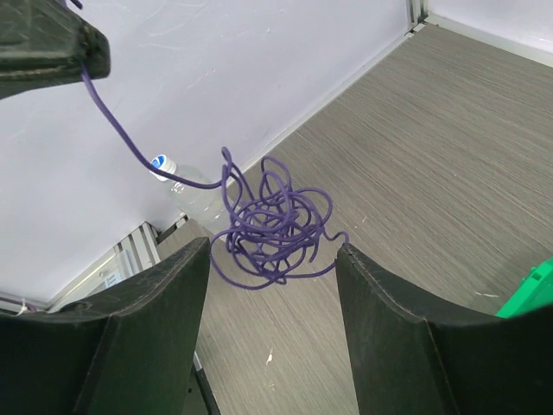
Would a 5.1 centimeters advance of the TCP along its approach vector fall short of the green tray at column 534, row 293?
Yes.
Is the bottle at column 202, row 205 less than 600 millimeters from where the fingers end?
Yes.
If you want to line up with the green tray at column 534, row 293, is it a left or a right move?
Right.
